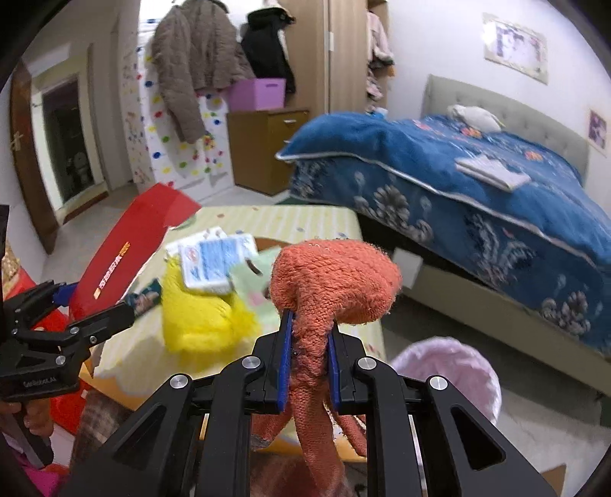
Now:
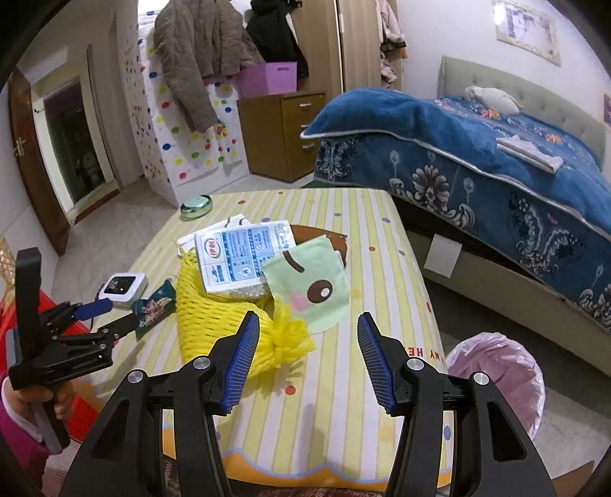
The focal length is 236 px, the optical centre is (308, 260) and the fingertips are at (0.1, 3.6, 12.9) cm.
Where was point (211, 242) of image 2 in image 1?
[191, 249]
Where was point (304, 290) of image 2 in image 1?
[261, 289]
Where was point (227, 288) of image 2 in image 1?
[202, 286]
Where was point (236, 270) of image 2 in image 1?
[210, 271]
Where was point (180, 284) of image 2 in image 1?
[166, 281]
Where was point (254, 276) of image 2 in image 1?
[223, 276]
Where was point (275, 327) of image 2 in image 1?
[234, 317]
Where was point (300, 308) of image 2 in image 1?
[256, 302]
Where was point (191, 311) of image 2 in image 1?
[174, 303]
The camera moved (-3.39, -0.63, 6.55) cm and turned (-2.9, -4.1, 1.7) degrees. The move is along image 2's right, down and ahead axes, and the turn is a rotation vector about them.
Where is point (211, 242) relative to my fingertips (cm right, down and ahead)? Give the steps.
Same point in image 1: (191, 249)
Lens distortion: small
With the camera's turn undone = (191, 249) rotated by (2.9, 4.1, -1.7) degrees = (211, 241)
Shift in y = 241 − 242 = -1 px, too small to triangulate
Depth ≈ 21.9 cm
Right of the camera ≈ -9.6 cm
Down from the camera ≈ -1.7 cm
Offset = (right, down, depth) − fingertips = (-9.6, -1.7, 21.9) − (0.1, 3.6, 12.9) = (-9.7, -5.3, 9.0) cm
Between the fingers? no
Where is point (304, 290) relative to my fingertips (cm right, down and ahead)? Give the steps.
Same point in image 1: (261, 289)
Lens distortion: small
With the camera's turn undone = (261, 289) rotated by (2.9, 4.1, -1.7) degrees = (279, 278)
Shift in x = 279 − 304 = -25 px
Pixels from centre = 279 − 308 = -29 px
Depth = (focal length × move right − pixels from centre × move ahead) ÷ shift = (236 × (-3.39) − (-29) × 6.55) ÷ (-25) = (-800.04 − (-189.95)) ÷ (-25) = -610.09 ÷ (-25) = 24.4 cm
Right of the camera = (x − centre x) × depth ÷ focal length = (304 − 308) × 24.4 ÷ 236 = -0.4 cm
Down from the camera = (y − centre y) × depth ÷ focal length = (290 − 260) × 24.4 ÷ 236 = 3.1 cm
Offset = (right, down, depth) − fingertips = (-0.4, 3.1, 24.4) − (0.1, 3.6, 12.9) = (-0.5, -0.5, 11.5) cm
Between the fingers? no
